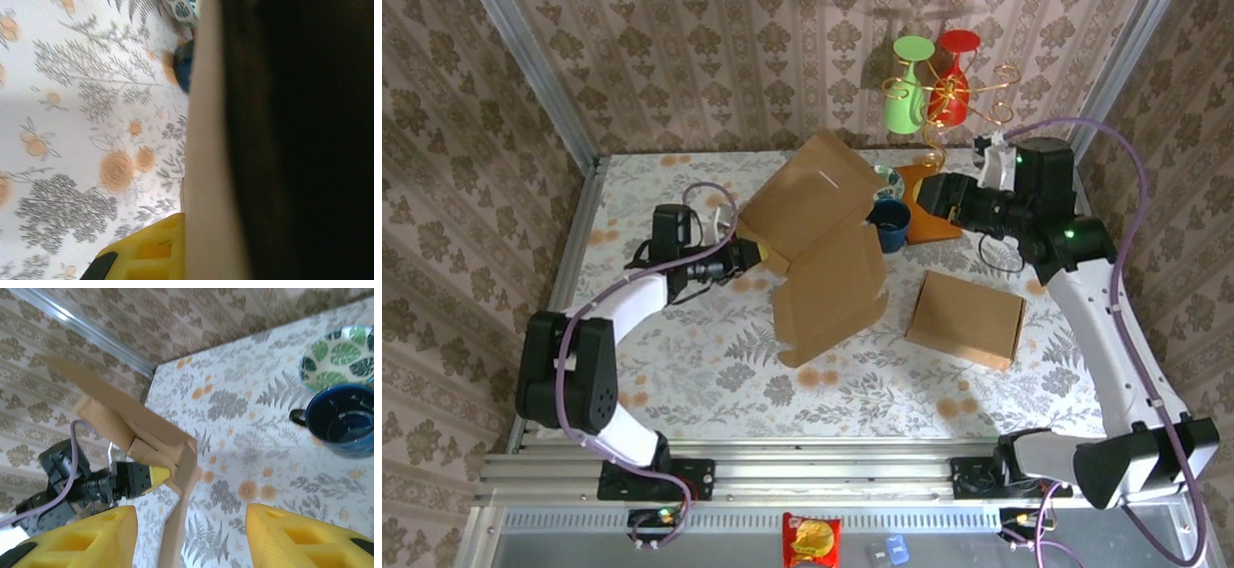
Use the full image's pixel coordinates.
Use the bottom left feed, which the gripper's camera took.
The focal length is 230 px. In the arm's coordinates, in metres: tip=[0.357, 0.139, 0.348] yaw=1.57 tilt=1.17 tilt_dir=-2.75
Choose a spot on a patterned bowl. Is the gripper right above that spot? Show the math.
Patterned bowl: pixel (339, 355)
Going straight down, the gripper lands at: (361, 552)
Error right in the picture ≈ 0.085 m (measured parallel to the ground, though from here the point appears left of the landing spot)
Error up in the picture ≈ 0.298 m
Picture right, in the arm's axes = (cos(yaw), sin(yaw)) = (cos(1.57), sin(1.57)) = (0.001, 1.000)
Picture up, in the arm's axes = (-sin(yaw), cos(yaw)) = (-1.000, 0.001)
Move = error right × picture right + error up × picture up = 0.085 × (0.001, 1.000) + 0.298 × (-1.000, 0.001) = (-0.298, 0.085) m
Goal = tip + move = (0.357, 0.139) + (-0.298, 0.085) = (0.059, 0.224) m
Distance to move = √((-0.298)² + 0.085²) = 0.310 m
Lined up (within 0.02 m)? 0.310 ≥ 0.02, so no
